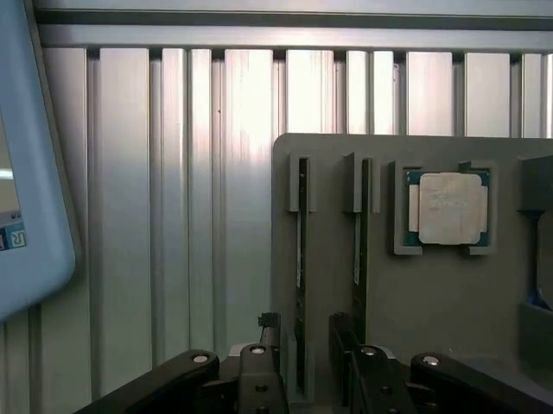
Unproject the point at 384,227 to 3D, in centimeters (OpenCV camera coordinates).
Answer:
(6.9, 1.0, 21.5)

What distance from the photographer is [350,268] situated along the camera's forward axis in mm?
216

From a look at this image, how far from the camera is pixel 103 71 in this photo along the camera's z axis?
0.712 feet

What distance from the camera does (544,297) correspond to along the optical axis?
206 mm

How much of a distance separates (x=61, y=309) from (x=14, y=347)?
4.0 cm

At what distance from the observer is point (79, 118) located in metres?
0.217

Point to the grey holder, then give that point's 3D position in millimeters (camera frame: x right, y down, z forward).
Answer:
(432, 293), at (101, 53, 218)

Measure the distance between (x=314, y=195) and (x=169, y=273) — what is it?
106 millimetres

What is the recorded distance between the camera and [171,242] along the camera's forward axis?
0.721 ft

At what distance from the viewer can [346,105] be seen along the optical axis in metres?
0.225

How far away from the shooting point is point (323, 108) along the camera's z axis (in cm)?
22.3

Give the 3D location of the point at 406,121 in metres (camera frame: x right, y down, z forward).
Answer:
(0.086, -0.060, 0.224)

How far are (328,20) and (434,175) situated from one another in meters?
0.123

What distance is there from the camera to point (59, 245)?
18.4 cm

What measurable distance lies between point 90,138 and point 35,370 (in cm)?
15.6
